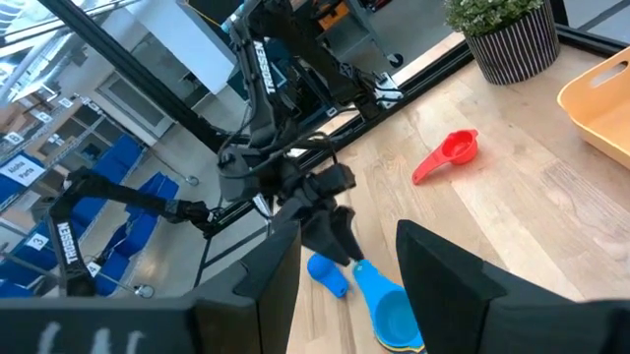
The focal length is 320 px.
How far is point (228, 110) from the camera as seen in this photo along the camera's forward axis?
16.333 ft

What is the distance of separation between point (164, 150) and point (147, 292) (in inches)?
84.07

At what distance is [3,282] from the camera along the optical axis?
2.459 meters

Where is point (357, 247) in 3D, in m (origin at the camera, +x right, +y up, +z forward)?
(0.062, -0.101, 0.470)

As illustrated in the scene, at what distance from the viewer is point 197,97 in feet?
17.225

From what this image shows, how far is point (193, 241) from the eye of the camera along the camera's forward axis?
3271mm

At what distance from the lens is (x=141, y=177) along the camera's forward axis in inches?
161.66

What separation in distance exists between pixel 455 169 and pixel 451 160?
0.023 metres

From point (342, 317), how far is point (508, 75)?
52.1 centimetres

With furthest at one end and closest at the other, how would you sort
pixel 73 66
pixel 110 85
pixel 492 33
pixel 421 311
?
pixel 110 85 > pixel 73 66 > pixel 492 33 > pixel 421 311

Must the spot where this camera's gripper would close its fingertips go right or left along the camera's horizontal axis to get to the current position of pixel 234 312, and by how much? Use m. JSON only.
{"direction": "left", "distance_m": 0.023}

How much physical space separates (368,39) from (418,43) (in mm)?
604

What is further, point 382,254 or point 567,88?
point 382,254

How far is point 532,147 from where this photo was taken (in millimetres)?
479

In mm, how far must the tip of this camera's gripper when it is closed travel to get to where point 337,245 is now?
316

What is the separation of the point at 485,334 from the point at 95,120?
4.502 m

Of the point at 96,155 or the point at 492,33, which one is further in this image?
the point at 96,155

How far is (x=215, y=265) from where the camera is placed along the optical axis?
105.66 inches

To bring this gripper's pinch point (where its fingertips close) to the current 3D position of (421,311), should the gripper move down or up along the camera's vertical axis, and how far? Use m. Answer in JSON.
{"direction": "down", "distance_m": 0.017}

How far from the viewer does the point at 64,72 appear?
392.8 cm

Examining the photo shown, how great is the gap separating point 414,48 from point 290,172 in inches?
109.91

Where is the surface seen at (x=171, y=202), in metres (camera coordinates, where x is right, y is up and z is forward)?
(-0.425, -0.068, 0.933)

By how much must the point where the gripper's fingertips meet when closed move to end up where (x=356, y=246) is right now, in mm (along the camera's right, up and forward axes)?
(50, -81, 361)

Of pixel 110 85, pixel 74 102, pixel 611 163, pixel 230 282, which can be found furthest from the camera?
pixel 110 85

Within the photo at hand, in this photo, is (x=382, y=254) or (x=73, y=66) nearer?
(x=382, y=254)

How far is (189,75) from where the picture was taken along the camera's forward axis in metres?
5.104

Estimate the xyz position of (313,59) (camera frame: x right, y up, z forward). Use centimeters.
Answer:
(-0.5, 25.4, 67.4)
